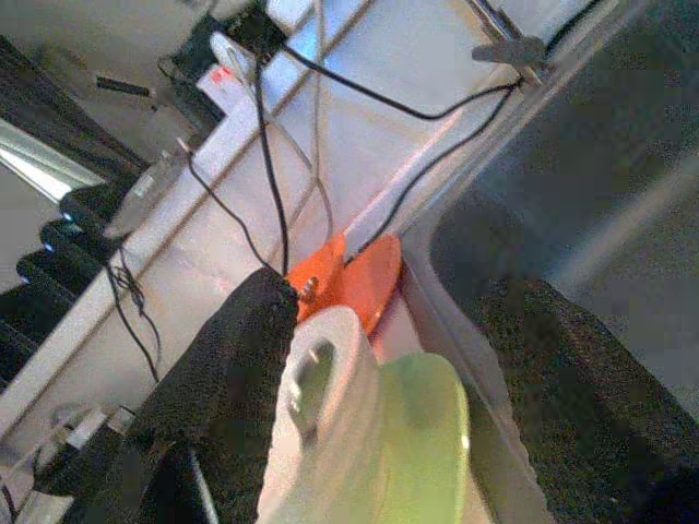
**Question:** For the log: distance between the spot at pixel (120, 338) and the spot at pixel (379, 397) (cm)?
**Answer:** 52.3

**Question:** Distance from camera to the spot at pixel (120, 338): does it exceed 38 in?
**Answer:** no

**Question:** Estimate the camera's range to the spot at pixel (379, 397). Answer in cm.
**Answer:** 20.5

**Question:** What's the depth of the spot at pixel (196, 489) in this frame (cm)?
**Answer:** 6.1

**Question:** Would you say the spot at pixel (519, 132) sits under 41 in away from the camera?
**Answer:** yes

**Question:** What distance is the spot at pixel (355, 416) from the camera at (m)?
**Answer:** 0.180

